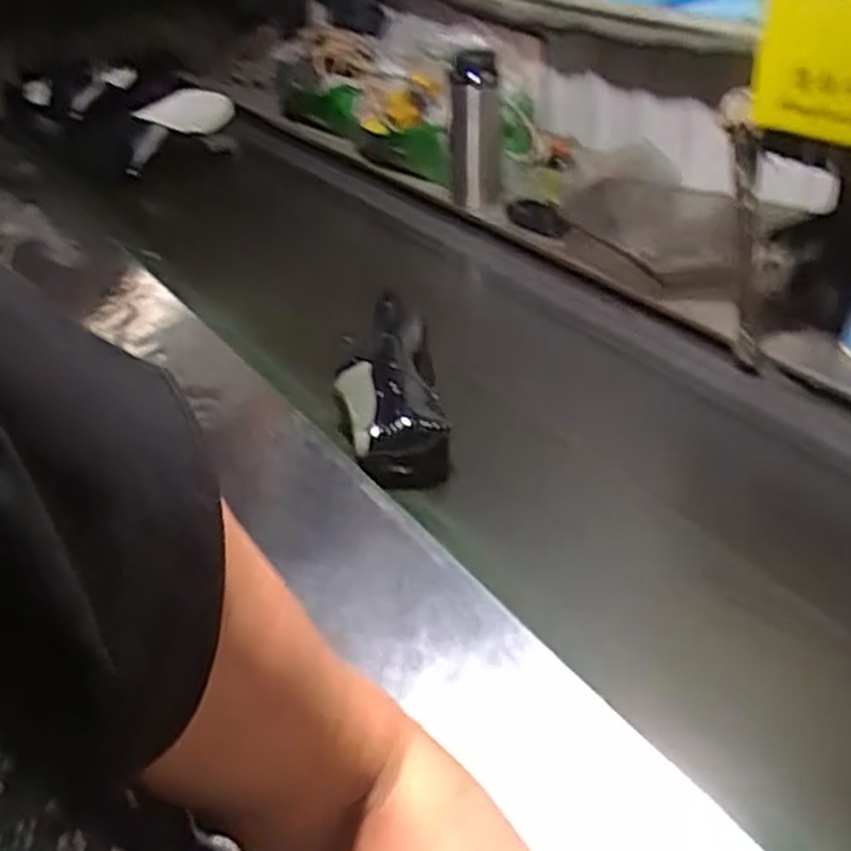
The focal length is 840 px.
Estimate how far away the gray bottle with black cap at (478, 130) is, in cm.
125.0
